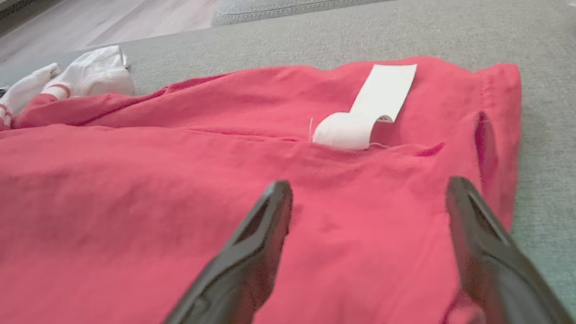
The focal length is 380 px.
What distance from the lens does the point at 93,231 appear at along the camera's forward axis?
16.3 cm

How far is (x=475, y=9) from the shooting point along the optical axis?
267mm

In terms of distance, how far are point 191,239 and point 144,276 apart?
0.066ft

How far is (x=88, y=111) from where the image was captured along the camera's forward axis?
0.752ft

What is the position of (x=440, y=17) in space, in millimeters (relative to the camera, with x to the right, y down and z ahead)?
(114, -109, 271)

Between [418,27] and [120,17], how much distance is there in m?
2.04

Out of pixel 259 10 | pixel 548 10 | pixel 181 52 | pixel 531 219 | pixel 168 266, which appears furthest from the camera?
pixel 259 10

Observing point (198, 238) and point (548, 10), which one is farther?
point (548, 10)

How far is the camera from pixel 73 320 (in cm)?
14.5

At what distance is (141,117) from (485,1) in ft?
0.87

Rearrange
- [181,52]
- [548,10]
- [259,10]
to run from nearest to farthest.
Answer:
[548,10], [181,52], [259,10]

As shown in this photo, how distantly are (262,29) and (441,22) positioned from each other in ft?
0.50

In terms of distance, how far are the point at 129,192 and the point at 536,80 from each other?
7.76 inches

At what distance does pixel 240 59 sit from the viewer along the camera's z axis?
292 millimetres

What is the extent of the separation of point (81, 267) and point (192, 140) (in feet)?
0.21

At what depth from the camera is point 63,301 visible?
15.2 centimetres

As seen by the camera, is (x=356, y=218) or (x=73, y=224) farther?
(x=73, y=224)

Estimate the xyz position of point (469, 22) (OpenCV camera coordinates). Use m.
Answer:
(0.127, -0.099, 0.249)

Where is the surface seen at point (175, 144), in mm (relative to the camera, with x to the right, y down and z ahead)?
(-49, -8, 183)

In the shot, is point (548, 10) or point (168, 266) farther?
point (548, 10)

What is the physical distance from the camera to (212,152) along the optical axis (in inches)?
6.79

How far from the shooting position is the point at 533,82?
17.9 centimetres

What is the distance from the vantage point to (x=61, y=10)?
7.847ft
